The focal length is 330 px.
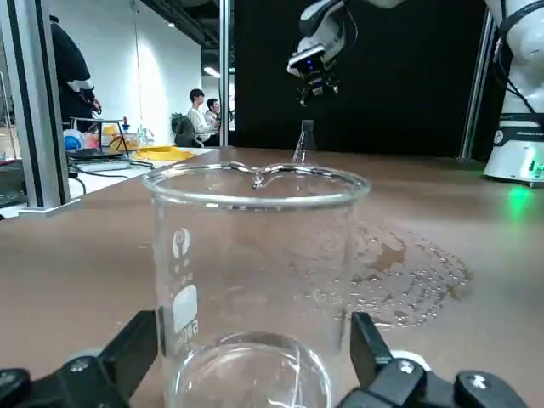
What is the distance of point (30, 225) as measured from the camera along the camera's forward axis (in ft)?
1.390

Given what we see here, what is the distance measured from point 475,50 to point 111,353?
1.815m

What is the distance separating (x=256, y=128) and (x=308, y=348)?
1.534 meters

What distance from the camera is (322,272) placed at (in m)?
0.215

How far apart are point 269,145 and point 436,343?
1495mm

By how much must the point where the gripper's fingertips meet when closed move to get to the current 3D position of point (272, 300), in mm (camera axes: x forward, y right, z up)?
(16, 8, 3)

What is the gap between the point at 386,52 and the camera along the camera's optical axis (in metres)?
1.492

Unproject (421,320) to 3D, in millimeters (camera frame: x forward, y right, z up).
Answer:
(248, 112, -85)

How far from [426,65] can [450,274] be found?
1464mm

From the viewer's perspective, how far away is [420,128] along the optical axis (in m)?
1.569

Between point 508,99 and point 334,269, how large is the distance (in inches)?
37.43

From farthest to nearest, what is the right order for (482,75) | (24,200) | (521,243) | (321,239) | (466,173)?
(482,75) > (466,173) > (24,200) > (521,243) > (321,239)

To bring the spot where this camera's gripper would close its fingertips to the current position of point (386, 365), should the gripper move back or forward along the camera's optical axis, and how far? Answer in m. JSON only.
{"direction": "back", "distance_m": 0.058}

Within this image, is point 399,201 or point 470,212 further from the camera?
point 399,201

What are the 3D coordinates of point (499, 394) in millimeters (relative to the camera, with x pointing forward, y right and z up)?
(84, 58, -48)

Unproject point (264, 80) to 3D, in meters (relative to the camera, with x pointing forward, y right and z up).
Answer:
(1.567, -0.041, 0.612)

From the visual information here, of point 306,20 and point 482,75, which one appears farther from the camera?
point 482,75

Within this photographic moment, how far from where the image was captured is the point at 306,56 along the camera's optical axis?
0.773 m

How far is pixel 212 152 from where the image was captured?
1395 mm

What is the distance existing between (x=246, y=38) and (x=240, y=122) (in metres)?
0.383

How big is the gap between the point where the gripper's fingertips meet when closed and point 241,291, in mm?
15

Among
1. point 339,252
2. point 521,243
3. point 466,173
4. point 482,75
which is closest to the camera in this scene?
point 339,252

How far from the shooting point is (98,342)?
0.695 feet

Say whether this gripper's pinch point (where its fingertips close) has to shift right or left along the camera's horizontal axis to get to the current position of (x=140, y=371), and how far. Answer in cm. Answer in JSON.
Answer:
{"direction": "left", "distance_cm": 4.1}

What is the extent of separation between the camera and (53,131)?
0.463 metres

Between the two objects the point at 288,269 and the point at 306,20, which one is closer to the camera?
the point at 288,269

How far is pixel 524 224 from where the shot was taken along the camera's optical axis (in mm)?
506
